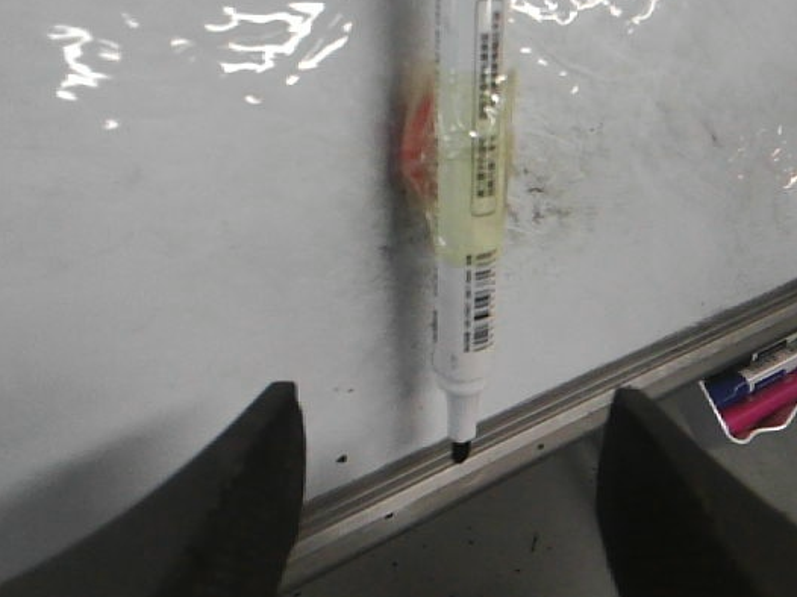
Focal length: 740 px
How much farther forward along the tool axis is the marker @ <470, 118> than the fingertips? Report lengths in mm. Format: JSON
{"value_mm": 71}
